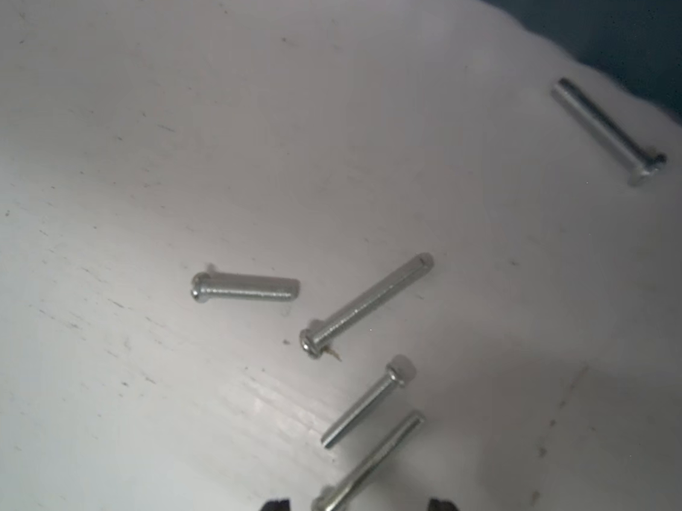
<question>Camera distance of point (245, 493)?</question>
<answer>about 12.9 cm</answer>
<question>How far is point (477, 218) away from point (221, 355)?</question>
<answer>about 9.1 cm</answer>
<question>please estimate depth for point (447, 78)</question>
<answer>about 12.3 cm</answer>
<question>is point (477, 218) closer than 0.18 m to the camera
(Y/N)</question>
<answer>Y</answer>
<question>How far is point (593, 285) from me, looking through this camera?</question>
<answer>about 10.9 cm</answer>
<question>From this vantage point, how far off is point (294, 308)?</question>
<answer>about 12.9 cm</answer>
